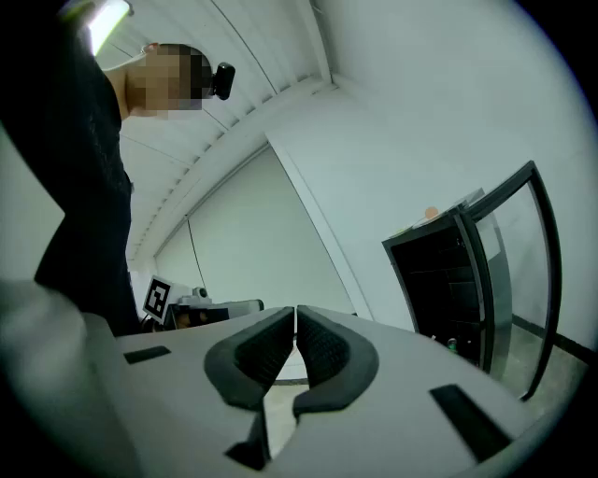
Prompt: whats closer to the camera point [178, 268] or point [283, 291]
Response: point [283, 291]

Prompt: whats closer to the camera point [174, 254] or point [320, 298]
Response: point [320, 298]

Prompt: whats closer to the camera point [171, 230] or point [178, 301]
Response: point [178, 301]

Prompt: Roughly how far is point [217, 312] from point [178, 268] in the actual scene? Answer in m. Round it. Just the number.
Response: 2.5

